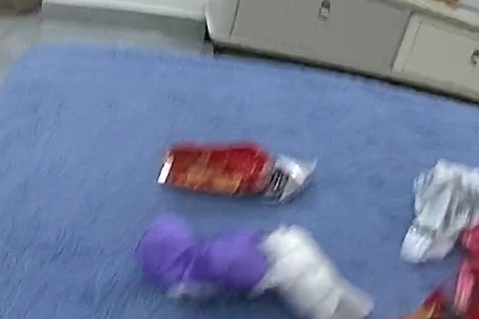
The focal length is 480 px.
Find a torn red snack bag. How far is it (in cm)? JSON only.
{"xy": [232, 170], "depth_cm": 30.6}
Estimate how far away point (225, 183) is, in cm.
30.7
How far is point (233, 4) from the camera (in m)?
1.40
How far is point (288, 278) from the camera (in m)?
0.24
